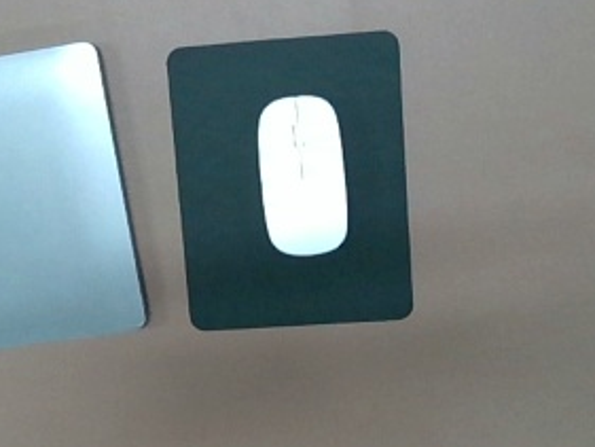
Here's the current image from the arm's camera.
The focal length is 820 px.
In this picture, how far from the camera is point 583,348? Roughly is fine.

About 61 centimeters

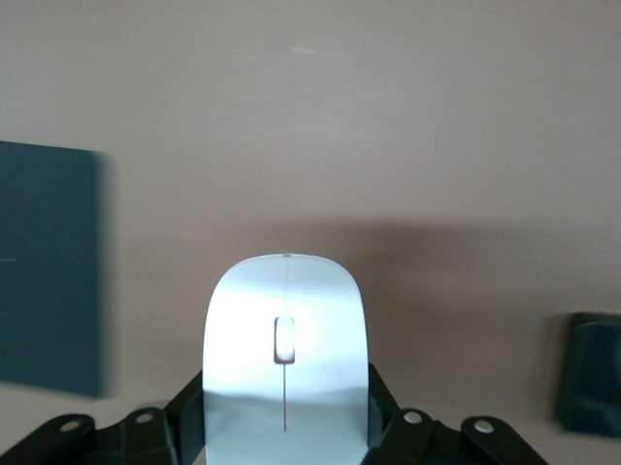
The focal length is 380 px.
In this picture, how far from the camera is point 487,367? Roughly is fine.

About 27 centimeters

